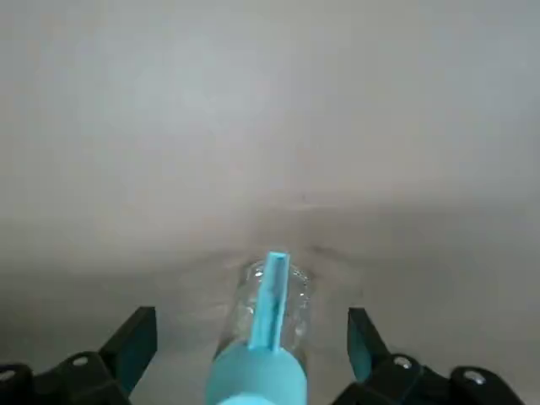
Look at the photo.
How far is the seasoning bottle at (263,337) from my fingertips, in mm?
Approx. 73 millimetres.

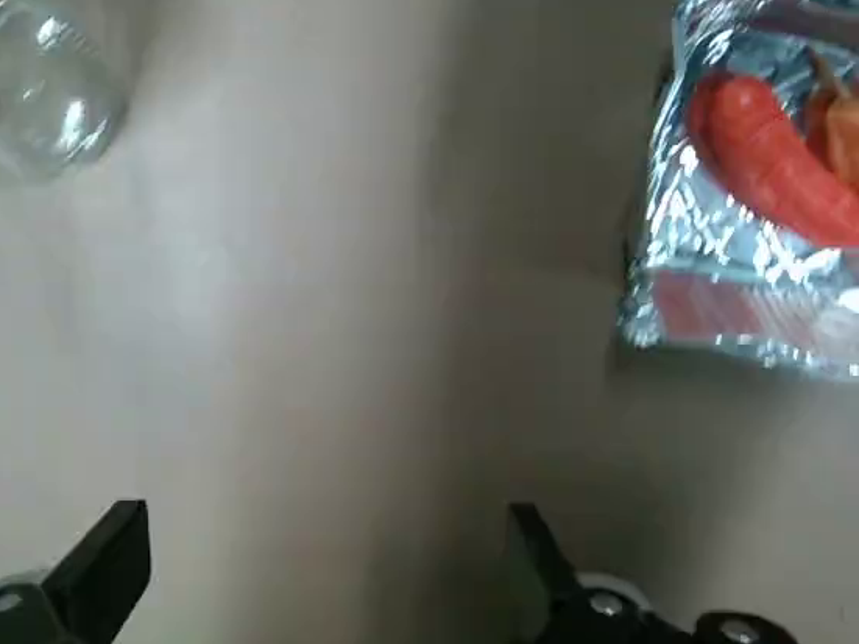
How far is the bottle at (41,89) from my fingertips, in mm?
Approx. 252 millimetres.

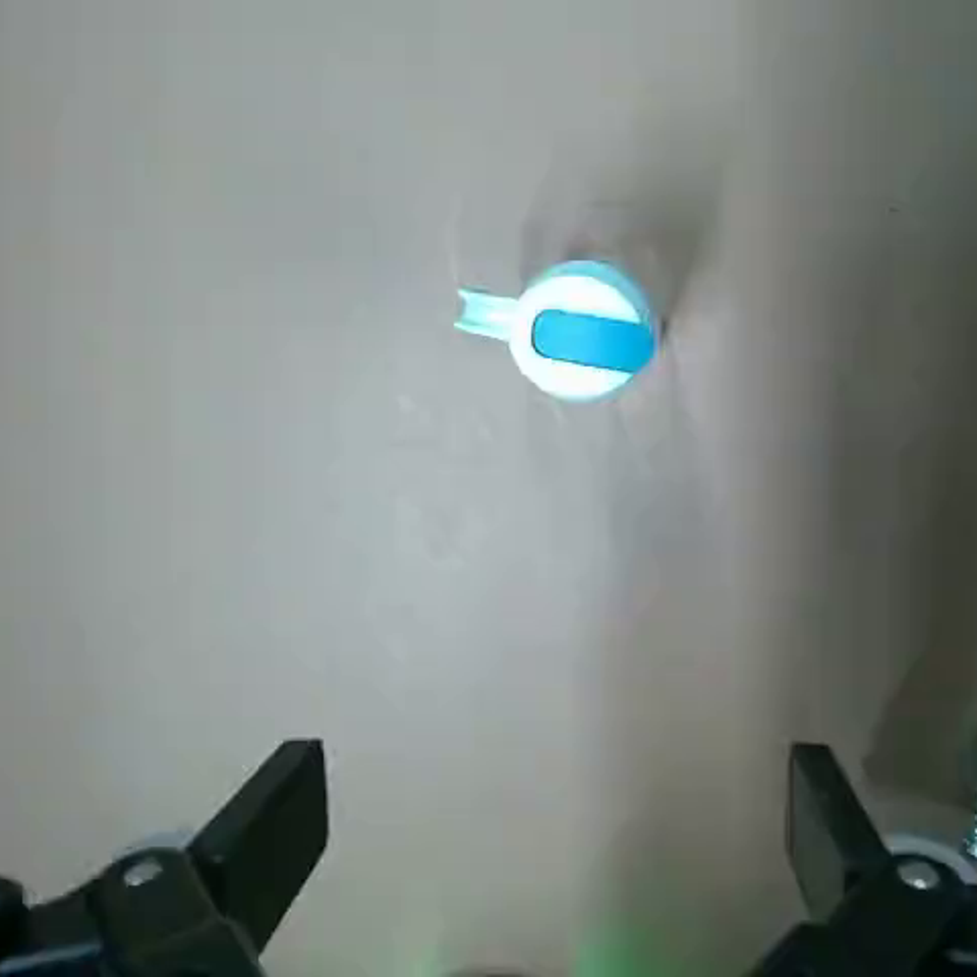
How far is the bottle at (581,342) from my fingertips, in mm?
Approx. 226 millimetres.

